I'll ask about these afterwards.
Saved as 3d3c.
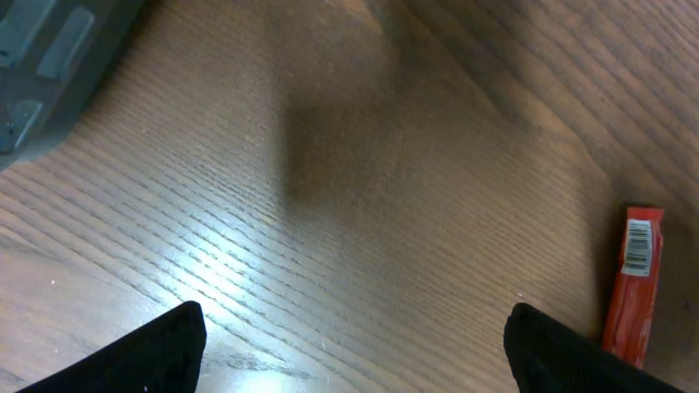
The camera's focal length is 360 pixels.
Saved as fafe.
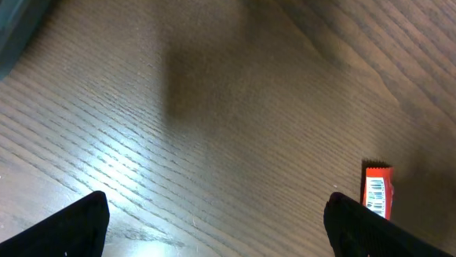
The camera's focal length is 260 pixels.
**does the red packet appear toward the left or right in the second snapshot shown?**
right

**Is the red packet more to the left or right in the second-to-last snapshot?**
right

